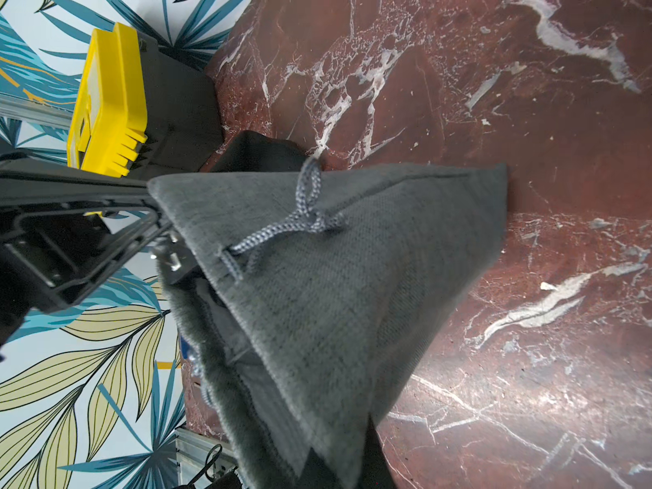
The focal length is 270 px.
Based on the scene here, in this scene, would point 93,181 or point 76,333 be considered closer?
point 93,181

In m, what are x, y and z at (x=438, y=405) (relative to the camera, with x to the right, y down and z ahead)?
(0.112, 0.149, 0.268)

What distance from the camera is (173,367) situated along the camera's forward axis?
2.451ft

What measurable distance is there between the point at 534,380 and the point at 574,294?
2.87 inches

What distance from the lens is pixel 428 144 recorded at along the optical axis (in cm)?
26.9

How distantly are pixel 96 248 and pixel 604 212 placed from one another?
336 mm

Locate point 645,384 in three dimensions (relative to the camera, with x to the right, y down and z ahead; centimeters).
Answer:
(21.5, 8.8, 17.2)

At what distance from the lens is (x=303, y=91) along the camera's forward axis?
0.391 metres

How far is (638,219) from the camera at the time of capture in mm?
172

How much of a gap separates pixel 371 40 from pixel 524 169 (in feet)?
0.723

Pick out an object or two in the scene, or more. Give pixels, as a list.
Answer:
- grey cord (298, 219)

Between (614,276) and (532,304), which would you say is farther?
(532,304)

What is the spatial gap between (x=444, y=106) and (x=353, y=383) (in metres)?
0.265

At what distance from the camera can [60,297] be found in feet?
0.509

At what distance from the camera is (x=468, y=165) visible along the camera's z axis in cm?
24.4

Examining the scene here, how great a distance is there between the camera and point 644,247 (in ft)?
0.560

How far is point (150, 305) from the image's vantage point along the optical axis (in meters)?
0.742

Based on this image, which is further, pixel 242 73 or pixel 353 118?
pixel 242 73
